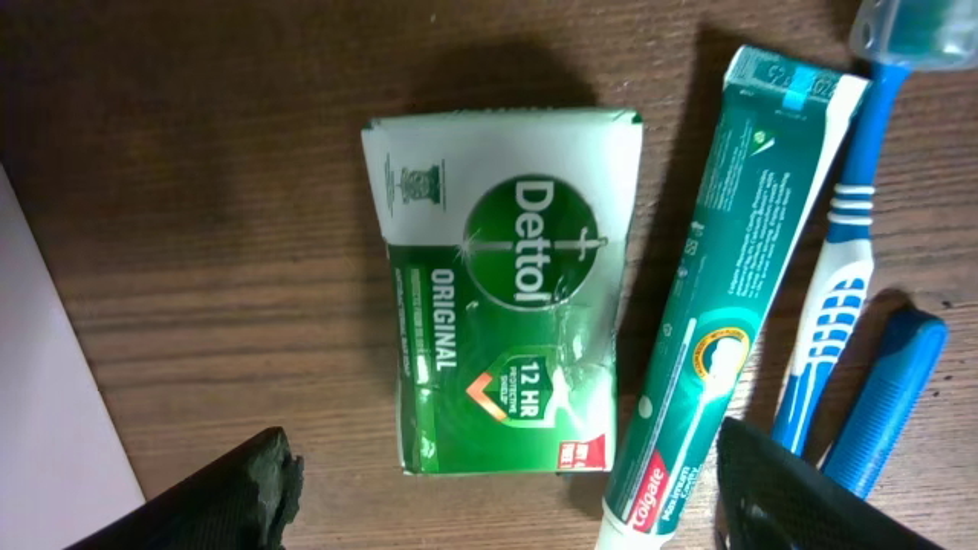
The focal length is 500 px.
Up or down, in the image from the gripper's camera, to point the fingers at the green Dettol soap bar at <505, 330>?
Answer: Up.
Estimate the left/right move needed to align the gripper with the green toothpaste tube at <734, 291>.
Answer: Right by 6.0 cm.
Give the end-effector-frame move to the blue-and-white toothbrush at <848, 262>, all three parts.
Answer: Right by 8.7 cm; up by 2.4 cm; forward by 3.7 cm.
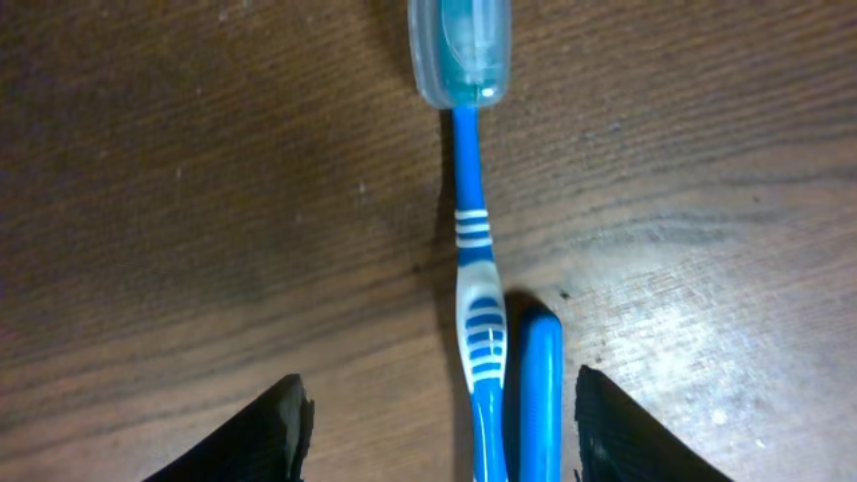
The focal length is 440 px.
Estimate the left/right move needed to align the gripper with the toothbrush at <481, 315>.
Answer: Right by 1.5 cm.
